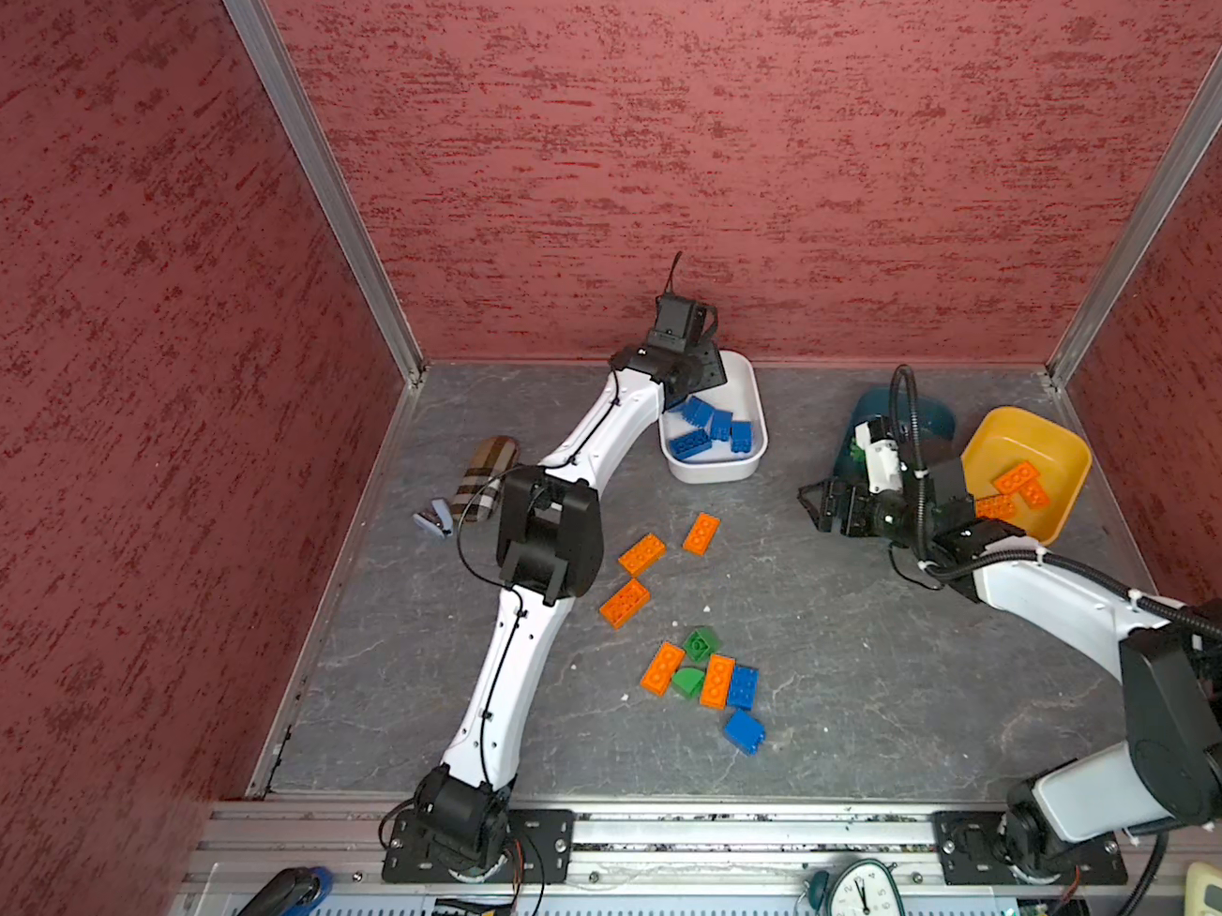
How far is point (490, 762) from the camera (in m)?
0.66
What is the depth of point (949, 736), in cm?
84.1
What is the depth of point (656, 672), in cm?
88.0
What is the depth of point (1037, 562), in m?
0.60
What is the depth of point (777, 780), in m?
0.81
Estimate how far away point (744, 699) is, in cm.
84.8
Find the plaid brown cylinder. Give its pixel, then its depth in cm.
(499, 456), 106.9 cm
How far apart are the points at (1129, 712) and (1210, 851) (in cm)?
48.8
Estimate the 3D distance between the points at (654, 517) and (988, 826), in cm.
57.9
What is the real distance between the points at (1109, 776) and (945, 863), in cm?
27.9
